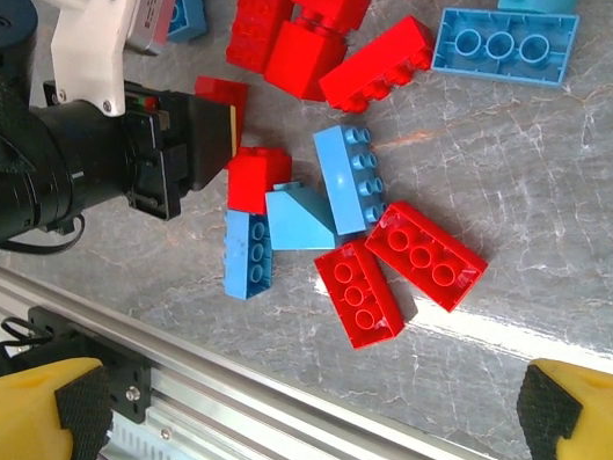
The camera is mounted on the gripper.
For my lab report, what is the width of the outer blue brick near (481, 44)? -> Close to 1.3 inches.
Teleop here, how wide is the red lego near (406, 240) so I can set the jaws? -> I'd put it at 1.4 inches.
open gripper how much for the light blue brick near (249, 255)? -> My estimate is 1.4 inches.
